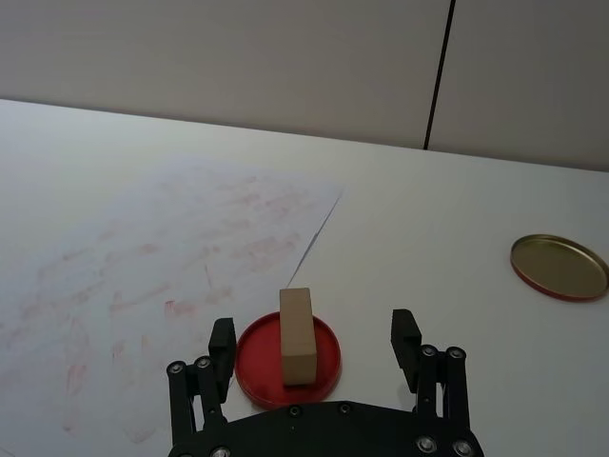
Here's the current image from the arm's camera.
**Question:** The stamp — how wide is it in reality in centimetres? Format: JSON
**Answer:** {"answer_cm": 1.8}

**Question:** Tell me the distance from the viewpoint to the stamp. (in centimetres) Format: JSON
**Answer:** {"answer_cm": 20.8}

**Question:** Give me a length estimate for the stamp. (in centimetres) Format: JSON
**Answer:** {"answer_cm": 5.6}

